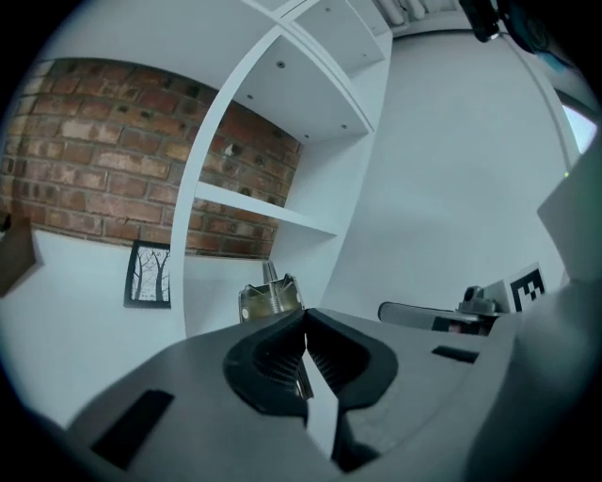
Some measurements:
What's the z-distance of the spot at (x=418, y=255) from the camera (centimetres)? about 42.8cm
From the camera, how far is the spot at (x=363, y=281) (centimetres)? about 56.7cm
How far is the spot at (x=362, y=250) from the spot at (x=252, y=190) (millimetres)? about 499mm
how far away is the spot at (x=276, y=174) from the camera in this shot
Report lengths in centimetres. about 47.9cm
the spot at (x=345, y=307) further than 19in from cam yes
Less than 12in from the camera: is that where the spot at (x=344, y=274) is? no
